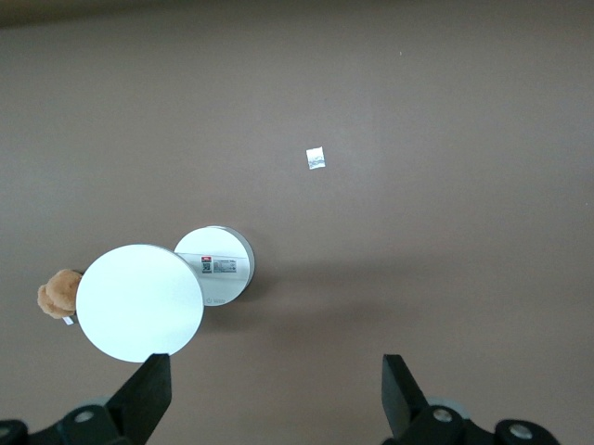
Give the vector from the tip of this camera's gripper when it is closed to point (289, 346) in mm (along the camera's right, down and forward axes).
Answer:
(-7, 125, 398)

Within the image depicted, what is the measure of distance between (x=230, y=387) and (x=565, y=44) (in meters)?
0.71

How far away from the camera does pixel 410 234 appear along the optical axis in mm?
538

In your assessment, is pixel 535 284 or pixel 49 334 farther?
pixel 49 334

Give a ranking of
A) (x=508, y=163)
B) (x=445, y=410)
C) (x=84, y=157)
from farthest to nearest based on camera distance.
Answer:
1. (x=84, y=157)
2. (x=508, y=163)
3. (x=445, y=410)

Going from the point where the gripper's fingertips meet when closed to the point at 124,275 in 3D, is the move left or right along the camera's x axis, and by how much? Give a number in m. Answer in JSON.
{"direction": "left", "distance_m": 0.156}

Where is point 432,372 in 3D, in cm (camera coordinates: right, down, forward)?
(20.5, 22.5, 55.2)

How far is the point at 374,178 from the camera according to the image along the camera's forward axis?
535mm

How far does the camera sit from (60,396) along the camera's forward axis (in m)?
0.59

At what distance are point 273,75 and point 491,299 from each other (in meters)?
0.47

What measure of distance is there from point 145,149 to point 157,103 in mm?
73

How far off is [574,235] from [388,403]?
0.54m

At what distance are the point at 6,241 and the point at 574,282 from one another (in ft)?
2.90

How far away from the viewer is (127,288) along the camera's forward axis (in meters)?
0.34

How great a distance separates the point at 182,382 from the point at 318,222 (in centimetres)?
33.9

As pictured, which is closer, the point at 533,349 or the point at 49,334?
the point at 533,349

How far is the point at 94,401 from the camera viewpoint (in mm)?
589

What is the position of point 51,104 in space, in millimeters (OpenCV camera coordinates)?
(-387, -191, 555)

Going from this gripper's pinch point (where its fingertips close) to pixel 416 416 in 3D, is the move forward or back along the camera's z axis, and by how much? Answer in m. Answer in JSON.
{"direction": "back", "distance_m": 0.054}

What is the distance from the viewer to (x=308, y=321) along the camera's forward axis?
55.7cm

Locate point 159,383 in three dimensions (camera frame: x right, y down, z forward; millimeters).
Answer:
(-55, 61, 139)

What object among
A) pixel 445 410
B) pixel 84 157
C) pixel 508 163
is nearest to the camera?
pixel 445 410

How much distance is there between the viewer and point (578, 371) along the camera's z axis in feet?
1.77

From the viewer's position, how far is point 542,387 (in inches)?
21.40

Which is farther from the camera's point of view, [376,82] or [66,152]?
[66,152]

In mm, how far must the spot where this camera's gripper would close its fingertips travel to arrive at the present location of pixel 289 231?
388

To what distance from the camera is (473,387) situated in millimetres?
550
